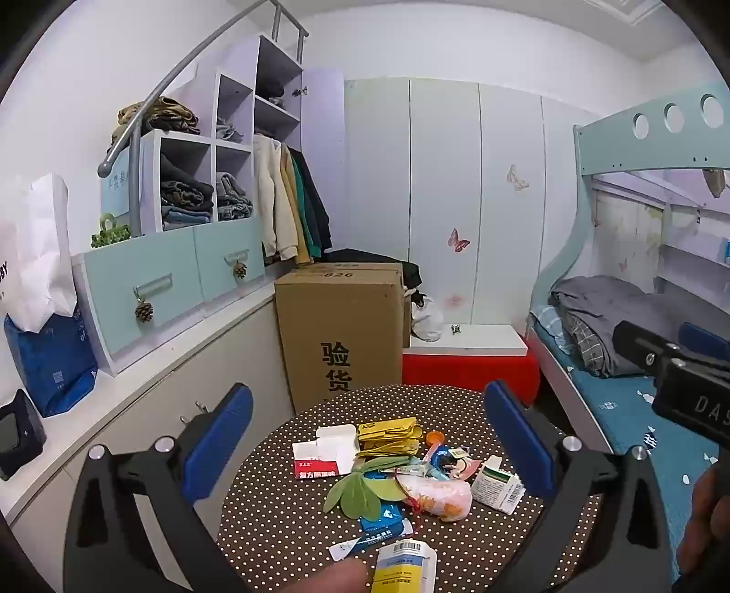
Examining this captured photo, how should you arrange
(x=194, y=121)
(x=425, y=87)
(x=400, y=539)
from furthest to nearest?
(x=425, y=87) > (x=194, y=121) > (x=400, y=539)

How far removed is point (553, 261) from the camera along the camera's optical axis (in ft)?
4.567

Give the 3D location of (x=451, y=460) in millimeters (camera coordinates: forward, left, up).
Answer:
(355, -125, -232)

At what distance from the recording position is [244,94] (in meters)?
0.855

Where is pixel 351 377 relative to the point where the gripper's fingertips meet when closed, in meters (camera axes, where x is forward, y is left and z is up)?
(0.913, 0.060, -0.246)

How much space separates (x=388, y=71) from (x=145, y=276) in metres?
1.613

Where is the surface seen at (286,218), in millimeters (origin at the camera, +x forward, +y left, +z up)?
(1076, 331, 350)

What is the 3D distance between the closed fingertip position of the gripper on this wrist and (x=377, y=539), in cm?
27.2

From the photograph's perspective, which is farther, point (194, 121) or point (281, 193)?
point (281, 193)

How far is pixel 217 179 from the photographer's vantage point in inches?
30.72

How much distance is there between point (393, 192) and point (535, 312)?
3.587 feet

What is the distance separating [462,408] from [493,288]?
1.222m

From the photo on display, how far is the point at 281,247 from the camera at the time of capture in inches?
43.09

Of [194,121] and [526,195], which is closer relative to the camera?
[194,121]

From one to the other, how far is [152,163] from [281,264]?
778 mm

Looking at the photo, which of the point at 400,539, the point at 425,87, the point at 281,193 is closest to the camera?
the point at 400,539

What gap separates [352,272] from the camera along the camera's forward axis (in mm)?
1052

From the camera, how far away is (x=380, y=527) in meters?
0.269

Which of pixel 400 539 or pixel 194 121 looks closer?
pixel 400 539

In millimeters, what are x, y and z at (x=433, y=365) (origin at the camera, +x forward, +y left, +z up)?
(1353, -327, -309)

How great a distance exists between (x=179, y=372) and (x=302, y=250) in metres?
0.744

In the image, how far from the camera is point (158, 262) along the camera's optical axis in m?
0.573

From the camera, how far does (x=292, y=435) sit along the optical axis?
1.457ft

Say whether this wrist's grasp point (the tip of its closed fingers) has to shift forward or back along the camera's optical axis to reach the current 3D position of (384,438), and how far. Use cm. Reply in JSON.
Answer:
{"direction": "forward", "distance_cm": 24.4}

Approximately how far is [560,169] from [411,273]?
1129 millimetres

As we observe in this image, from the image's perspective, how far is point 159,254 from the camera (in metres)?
0.572

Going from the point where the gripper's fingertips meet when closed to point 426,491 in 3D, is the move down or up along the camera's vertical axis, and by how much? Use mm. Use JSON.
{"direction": "down", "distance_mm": 198}
